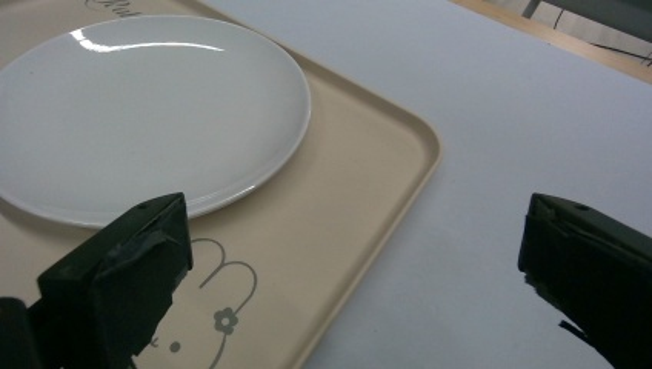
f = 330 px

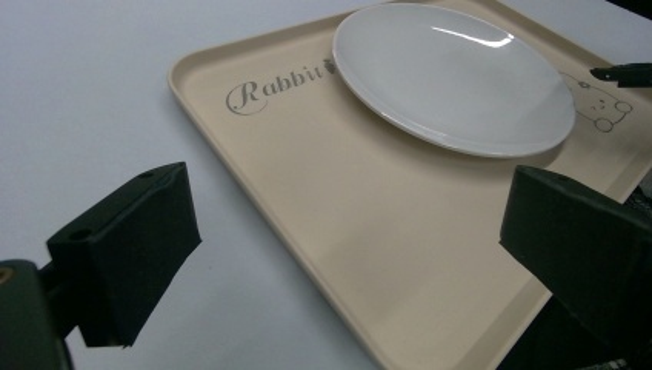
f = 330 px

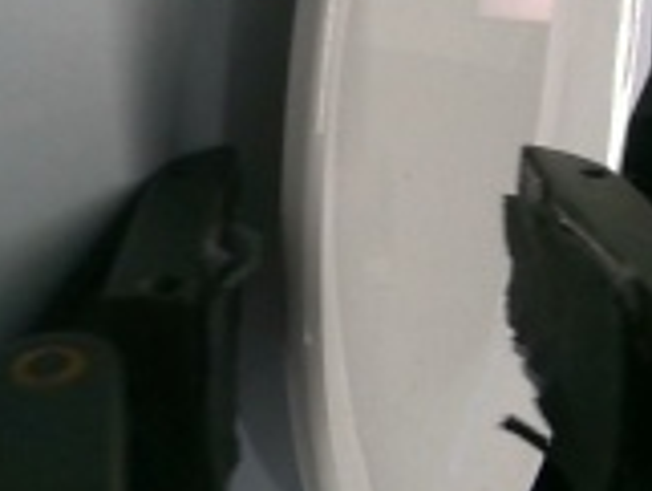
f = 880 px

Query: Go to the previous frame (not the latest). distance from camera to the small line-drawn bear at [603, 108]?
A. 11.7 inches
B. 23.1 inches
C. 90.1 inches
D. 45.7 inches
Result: A. 11.7 inches
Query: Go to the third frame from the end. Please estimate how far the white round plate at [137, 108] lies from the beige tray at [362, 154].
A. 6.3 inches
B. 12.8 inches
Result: A. 6.3 inches
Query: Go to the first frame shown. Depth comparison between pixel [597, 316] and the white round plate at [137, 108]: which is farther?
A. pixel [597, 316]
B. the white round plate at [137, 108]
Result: B. the white round plate at [137, 108]
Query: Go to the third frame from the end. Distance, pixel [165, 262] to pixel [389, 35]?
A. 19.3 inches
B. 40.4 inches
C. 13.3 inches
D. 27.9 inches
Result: C. 13.3 inches
